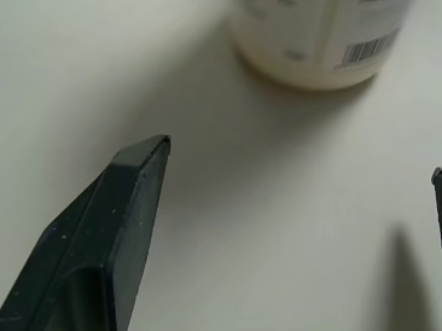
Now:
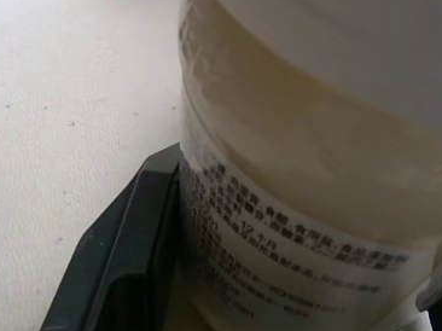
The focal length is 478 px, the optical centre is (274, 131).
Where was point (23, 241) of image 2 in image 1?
[162, 5]
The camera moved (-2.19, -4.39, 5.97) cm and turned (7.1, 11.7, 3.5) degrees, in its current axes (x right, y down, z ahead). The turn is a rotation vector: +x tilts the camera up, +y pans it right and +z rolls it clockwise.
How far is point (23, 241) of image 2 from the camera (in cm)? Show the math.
Match in image 1: (162, 5)
Lens distortion: small
Corrected for the turn = (162, 5) rotated by (-7.1, -11.7, -3.5) degrees = (50, 70)
Shift in y = 70 - 241 = -171 px
Pixels from centre = 70 - 131 = -61 px
Depth = (focal length × move down - pixels from centre × move ahead) / shift = (478 × (-4.39) - (-61) × 5.97) / (-171) = (-2098.42 - (-364.17)) / (-171) = -1734.25 / (-171) = 10.1 cm
